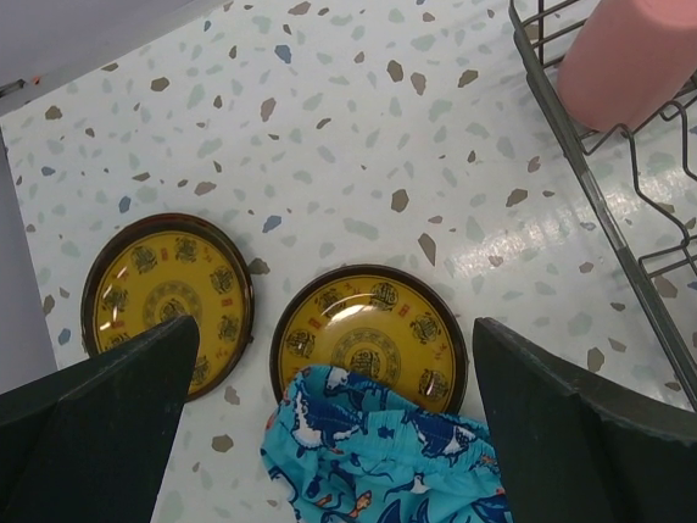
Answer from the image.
> If the gripper moved sideways into the pink cup, which side of the gripper, left or right, would lead into the contact, as the camera sees it?
right
> After mirroring the image top-to-bottom, on which side of the gripper, left or right, would the pink cup sit?
right
